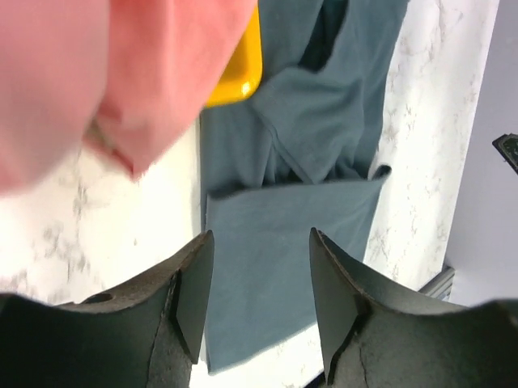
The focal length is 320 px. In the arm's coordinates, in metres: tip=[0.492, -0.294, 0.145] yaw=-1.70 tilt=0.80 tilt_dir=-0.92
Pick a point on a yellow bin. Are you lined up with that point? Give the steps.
Yellow bin: at (238, 84)
Going straight down, the gripper lands at: (164, 175)
Offset right in the image ≈ 0.028 m
Offset up in the image ≈ 0.066 m
Image right, in the arm's axes = (cos(yaw), sin(yaw)) = (cos(-1.70), sin(-1.70)) = (-0.129, -0.992)
Image up, in the arm's axes = (-sin(yaw), cos(yaw)) = (0.992, -0.129)
Move = offset right × image right + offset up × image up = 0.028 × (-0.129, -0.992) + 0.066 × (0.992, -0.129) = (0.062, -0.036) m
Goal = tip + move = (0.492, -0.294) + (0.062, -0.036) = (0.554, -0.330) m
Length of the move = √(0.062² + (-0.036)²) = 0.072 m
Lined up (within 0.02 m)? 0.072 ≥ 0.02, so no
